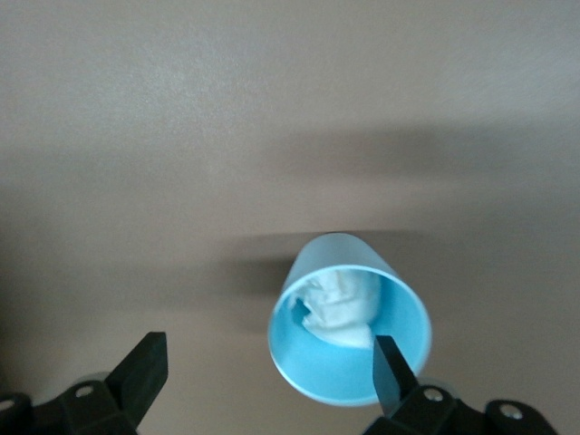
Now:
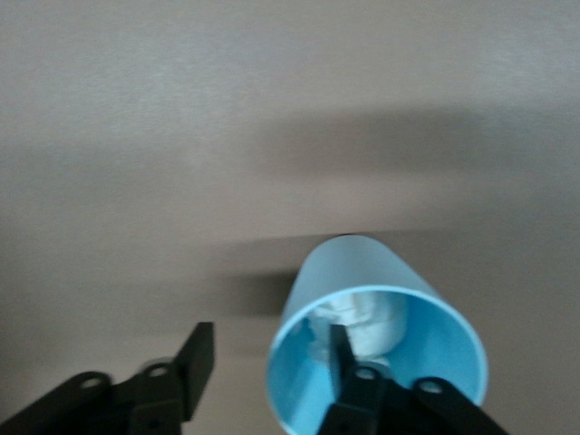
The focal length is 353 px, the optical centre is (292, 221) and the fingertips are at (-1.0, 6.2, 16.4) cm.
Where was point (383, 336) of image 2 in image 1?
[363, 311]
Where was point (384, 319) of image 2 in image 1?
[363, 297]
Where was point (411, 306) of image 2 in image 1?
[384, 288]
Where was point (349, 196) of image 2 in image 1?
[338, 200]
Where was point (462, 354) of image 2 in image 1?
[418, 324]
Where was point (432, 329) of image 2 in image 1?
[397, 306]
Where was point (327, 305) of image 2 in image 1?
[317, 286]
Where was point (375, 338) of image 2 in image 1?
[357, 312]
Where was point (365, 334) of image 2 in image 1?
[349, 309]
